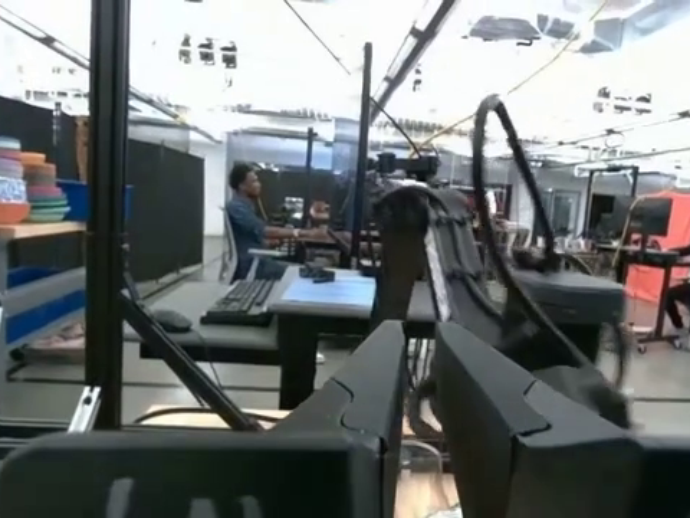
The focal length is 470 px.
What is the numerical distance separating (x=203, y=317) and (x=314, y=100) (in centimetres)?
366.4

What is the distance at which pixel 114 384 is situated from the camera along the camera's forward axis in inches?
25.17

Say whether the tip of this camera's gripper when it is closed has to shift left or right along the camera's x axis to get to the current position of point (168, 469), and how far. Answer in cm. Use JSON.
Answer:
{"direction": "left", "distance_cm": 3.0}

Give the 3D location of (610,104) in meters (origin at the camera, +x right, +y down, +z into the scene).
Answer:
(2.752, -1.603, 4.656)

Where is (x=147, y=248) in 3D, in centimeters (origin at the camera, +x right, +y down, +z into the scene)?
(-165.9, -8.9, 403.4)

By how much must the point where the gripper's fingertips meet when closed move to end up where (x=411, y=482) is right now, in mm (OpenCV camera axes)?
(76, 292, 532)

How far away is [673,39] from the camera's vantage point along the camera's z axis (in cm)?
381.3

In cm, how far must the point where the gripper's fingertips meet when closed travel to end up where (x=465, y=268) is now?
31.3

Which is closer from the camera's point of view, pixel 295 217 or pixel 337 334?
pixel 337 334

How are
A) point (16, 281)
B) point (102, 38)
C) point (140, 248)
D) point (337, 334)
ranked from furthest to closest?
point (140, 248), point (16, 281), point (337, 334), point (102, 38)

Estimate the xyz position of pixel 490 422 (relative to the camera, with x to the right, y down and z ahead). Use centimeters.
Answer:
(2.2, 2.5, 6.9)

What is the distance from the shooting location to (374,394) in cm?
6.9

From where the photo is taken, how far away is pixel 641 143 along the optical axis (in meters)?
4.866

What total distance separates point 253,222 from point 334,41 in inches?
60.93

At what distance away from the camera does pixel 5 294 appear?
7.294 feet

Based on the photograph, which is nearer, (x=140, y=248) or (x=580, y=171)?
(x=140, y=248)

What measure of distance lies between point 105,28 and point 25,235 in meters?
1.838

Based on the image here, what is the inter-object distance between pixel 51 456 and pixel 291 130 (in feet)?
15.567

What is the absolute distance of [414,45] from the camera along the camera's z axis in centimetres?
278.7

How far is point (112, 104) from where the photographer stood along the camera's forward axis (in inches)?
23.12

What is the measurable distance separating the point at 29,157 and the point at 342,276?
173.1 centimetres

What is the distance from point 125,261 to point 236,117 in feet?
13.635

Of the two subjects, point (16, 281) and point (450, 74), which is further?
point (450, 74)

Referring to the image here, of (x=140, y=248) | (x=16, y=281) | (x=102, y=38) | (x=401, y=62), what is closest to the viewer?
(x=102, y=38)

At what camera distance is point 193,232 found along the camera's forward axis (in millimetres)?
4752

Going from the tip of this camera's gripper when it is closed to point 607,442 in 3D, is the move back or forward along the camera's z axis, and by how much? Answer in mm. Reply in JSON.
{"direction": "back", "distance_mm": 67}

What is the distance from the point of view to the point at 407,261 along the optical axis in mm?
564
